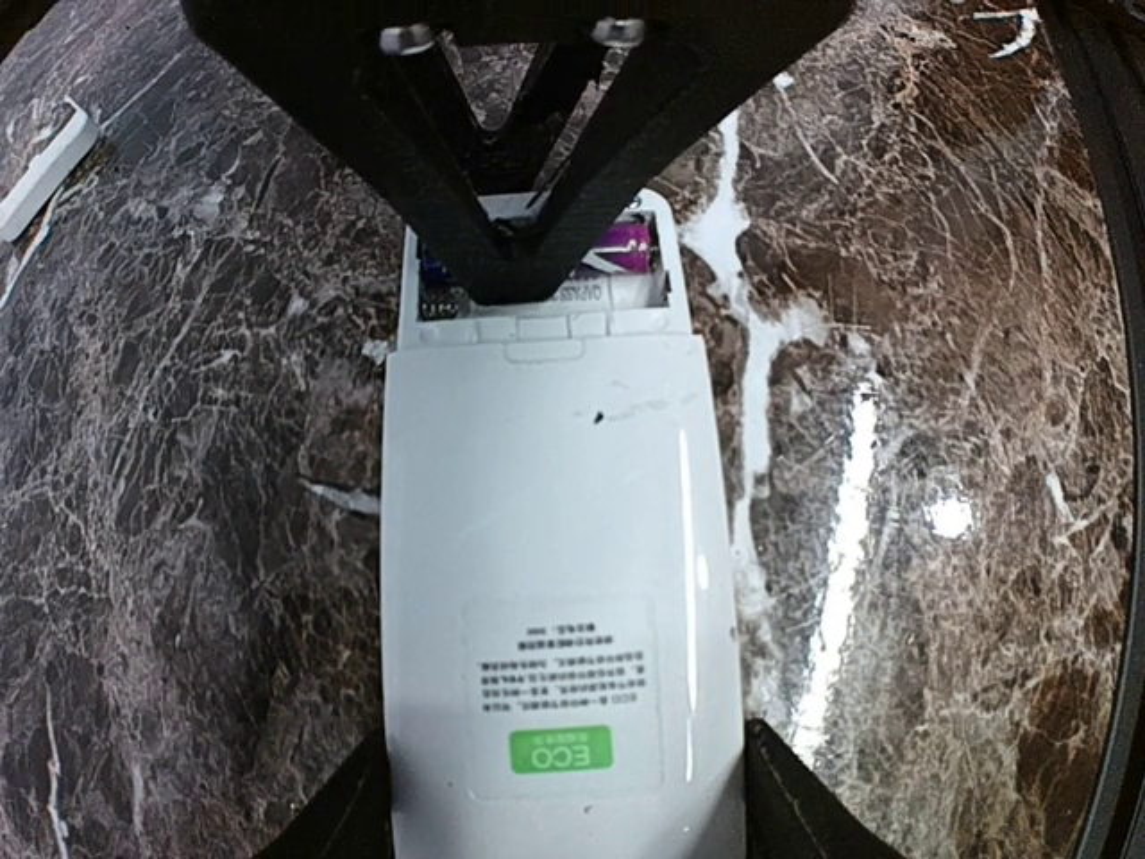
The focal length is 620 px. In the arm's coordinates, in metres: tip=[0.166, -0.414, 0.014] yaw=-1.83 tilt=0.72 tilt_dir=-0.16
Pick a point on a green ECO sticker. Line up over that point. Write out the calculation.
Green ECO sticker: pixel (562, 750)
Spot straight below the gripper: (572, 757)
Gap right in the image ≈ -0.001 m
Gap up in the image ≈ 0.004 m
Image right, in the arm's axes = (cos(yaw), sin(yaw)) = (cos(-1.83), sin(-1.83)) = (-0.256, -0.967)
Image up, in the arm's axes = (-sin(yaw), cos(yaw)) = (0.967, -0.256)
Move = gap right × image right + gap up × image up = -0.001 × (-0.256, -0.967) + 0.004 × (0.967, -0.256) = (0.004, 0.000) m
Target = tip + move = (0.166, -0.414) + (0.004, 0.000) = (0.170, -0.414) m
Length of the move = √(0.004² + 0.000²) = 0.004 m
Lined up already (within 0.02 m)? 0.004 < 0.02, so yes
